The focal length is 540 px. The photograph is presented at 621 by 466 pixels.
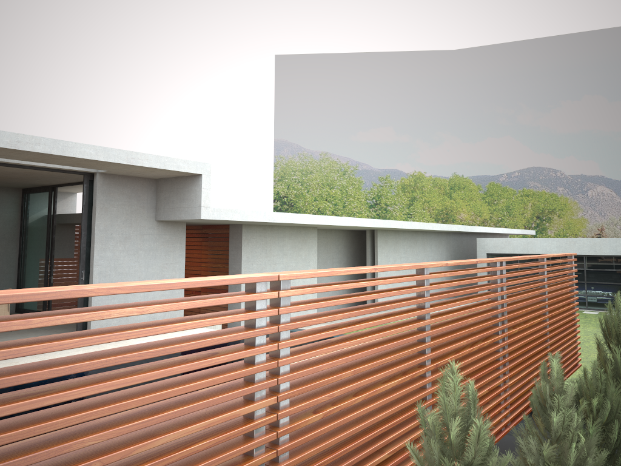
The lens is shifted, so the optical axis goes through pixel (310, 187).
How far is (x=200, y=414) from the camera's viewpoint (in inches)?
94.1

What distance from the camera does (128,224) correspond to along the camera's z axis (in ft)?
37.0

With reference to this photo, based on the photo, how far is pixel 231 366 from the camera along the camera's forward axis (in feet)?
8.39

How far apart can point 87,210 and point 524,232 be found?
24.8 m

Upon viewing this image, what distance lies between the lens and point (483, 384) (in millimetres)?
4938

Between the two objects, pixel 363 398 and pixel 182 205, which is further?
pixel 182 205

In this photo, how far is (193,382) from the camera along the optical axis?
89.3 inches

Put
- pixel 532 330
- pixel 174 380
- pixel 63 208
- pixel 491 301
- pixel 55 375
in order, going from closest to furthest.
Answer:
pixel 55 375, pixel 174 380, pixel 491 301, pixel 532 330, pixel 63 208

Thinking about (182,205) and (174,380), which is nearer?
(174,380)

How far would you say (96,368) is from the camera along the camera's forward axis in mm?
1906

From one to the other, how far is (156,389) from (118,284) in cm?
46

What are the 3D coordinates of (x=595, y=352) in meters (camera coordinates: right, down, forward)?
(6.59, 3.81, 12.40)

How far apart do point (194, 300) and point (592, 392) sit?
4.83m

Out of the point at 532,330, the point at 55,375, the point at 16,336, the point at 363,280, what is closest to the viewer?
the point at 55,375

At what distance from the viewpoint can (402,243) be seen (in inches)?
831

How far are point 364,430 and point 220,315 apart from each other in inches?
60.9

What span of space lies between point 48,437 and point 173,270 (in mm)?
10563

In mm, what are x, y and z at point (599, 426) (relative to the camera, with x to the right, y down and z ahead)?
(2792, 2301, 5177)

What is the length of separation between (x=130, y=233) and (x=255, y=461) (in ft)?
31.1

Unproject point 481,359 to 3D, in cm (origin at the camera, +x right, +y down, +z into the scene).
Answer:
(162, 163, 510)

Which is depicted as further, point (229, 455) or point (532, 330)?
point (532, 330)

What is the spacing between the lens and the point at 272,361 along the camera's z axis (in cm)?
268

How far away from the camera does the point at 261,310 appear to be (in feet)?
8.68
